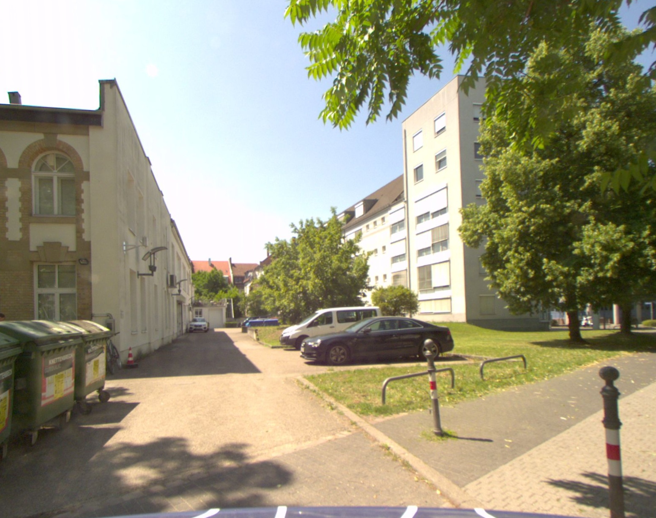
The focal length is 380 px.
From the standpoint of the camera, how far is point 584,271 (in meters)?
14.6

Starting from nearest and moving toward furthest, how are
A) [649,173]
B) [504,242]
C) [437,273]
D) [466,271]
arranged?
[649,173] < [504,242] < [466,271] < [437,273]

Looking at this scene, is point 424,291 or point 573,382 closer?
point 573,382

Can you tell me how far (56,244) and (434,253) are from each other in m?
29.9

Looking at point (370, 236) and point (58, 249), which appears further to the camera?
point (370, 236)

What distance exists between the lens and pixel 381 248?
4342 cm

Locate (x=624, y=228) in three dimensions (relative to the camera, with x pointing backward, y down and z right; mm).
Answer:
(-14443, -865, 9761)

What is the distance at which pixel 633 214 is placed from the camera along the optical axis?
2582mm

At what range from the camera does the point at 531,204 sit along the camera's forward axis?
51.1 feet

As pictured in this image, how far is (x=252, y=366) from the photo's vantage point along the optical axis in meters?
11.9

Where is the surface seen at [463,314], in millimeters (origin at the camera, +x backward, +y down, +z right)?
(-31567, 4550, 10428)

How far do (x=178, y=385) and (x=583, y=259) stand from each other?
1433 cm

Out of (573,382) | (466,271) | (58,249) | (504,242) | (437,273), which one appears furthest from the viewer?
(437,273)

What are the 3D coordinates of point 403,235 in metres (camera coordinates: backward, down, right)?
(-39.41, -2.02, 7.11)

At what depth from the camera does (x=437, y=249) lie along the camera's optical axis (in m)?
35.7

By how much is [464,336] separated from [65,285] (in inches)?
810

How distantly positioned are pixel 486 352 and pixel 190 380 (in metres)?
10.5

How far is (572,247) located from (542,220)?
1.36m

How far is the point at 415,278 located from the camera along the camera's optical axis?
123 feet

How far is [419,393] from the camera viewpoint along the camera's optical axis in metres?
6.97

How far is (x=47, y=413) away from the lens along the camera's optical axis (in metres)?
4.05

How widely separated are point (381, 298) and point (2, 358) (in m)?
30.6
